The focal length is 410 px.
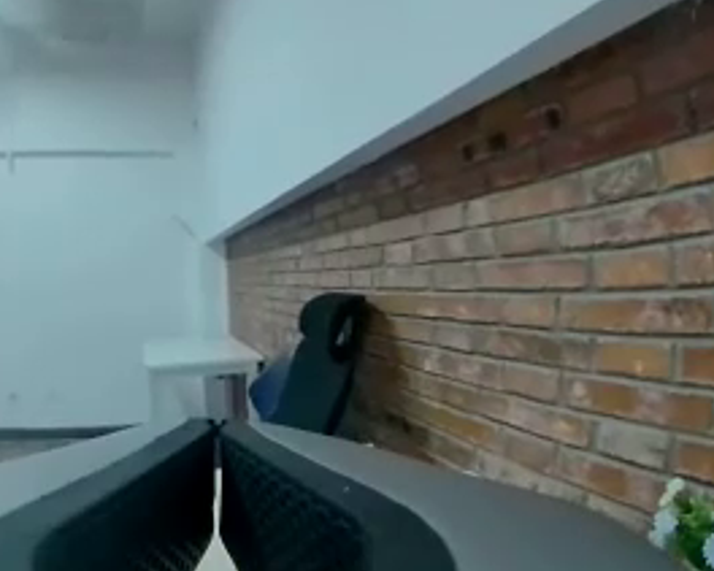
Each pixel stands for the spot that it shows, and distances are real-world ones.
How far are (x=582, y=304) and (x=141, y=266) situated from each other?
2.702 metres

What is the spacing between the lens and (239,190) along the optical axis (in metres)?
1.768

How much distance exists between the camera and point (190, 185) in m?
2.774

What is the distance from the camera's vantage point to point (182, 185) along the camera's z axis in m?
2.743

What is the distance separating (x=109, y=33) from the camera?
94.49 inches

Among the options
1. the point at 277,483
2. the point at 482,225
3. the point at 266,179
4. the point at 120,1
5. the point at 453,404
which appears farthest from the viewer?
the point at 120,1

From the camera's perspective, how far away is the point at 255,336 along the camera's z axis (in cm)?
218.8

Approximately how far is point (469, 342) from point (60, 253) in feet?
8.849

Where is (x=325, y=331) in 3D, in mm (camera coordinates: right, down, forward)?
(-77, 119, 1065)

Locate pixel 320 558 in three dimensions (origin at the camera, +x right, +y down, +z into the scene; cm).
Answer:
(-0.5, 6.0, 8.4)

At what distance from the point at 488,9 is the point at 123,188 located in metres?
2.763

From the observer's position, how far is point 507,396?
2.482ft

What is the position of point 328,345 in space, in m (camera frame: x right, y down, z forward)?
(-0.069, 0.151, 1.050)

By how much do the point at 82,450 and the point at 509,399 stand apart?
76.4 cm

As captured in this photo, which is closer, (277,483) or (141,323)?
(277,483)

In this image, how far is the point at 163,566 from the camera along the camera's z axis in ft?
0.288

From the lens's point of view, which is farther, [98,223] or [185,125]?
[185,125]

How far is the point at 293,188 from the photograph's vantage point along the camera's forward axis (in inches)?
47.83

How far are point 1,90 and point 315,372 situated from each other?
312.2 centimetres

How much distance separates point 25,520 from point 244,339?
7.968 ft

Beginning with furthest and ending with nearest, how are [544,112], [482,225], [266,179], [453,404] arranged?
1. [266,179]
2. [453,404]
3. [482,225]
4. [544,112]

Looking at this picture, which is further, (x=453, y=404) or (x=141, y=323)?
(x=141, y=323)

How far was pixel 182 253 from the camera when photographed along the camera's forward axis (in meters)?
2.743
